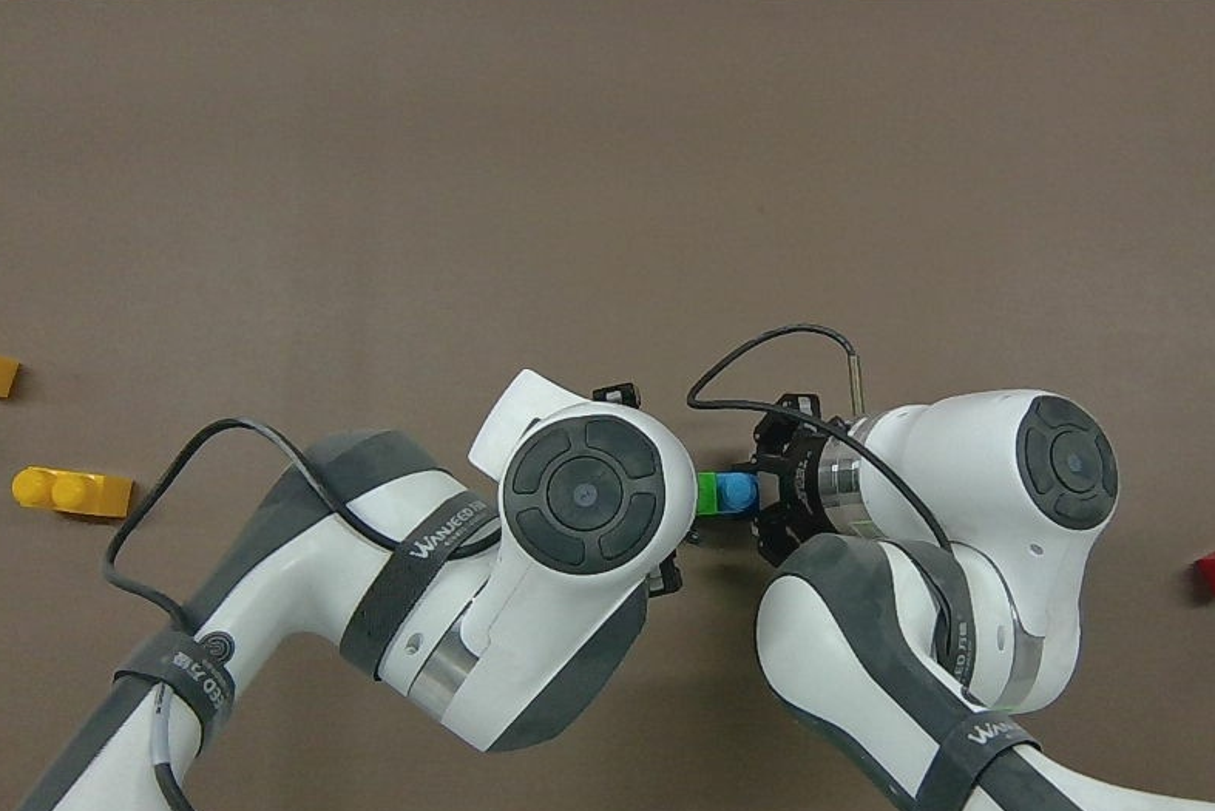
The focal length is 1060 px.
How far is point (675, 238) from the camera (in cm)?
87.9
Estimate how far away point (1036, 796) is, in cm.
41.7
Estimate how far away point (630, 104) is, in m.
0.889
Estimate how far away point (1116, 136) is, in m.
0.886
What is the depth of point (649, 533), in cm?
45.3
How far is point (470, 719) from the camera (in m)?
0.484
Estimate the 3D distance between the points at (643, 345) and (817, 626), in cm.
41.9
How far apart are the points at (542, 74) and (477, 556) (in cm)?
54.4
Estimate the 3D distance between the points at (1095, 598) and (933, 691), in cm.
42.8
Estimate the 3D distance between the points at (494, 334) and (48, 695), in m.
0.452
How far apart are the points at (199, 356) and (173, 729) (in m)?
0.539
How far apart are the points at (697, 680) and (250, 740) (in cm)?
34.8
